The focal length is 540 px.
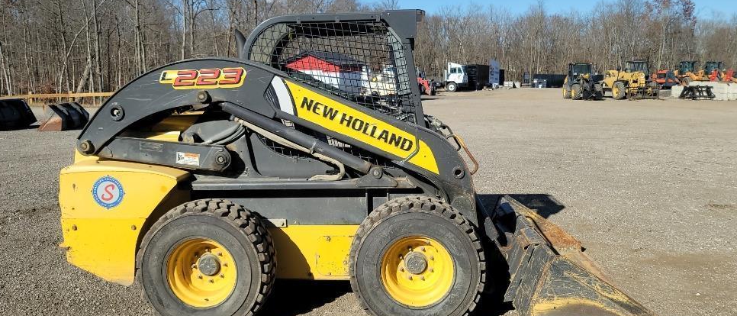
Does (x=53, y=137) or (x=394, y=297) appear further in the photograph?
(x=53, y=137)

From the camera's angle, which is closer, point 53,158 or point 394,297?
point 394,297

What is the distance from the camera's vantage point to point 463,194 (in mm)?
3940

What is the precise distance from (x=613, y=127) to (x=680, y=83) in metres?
25.9

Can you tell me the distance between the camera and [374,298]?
369 cm

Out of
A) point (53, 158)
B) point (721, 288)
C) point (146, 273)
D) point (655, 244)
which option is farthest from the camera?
point (53, 158)

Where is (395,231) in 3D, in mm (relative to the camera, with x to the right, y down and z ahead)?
(183, 499, 3648)

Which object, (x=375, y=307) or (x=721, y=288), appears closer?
(x=375, y=307)

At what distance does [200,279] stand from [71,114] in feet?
53.7

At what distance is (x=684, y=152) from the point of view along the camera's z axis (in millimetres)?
12231

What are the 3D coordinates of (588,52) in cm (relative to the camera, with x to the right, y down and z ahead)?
(3260, -1566, 8033)

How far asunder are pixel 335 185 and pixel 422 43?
64099 millimetres

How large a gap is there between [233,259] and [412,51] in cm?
206

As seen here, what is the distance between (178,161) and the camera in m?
3.91

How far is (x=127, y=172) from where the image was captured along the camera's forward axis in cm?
377

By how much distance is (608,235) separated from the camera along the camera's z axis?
6181mm

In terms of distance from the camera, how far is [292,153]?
4.03 meters

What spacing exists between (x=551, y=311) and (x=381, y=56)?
2.20 m

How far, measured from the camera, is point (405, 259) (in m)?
3.79

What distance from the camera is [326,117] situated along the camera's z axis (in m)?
3.80

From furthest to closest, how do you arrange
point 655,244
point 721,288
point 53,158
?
point 53,158 > point 655,244 > point 721,288

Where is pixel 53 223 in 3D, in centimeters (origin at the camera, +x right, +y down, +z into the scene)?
(-380, 79, 644)

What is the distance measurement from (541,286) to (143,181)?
2809 mm
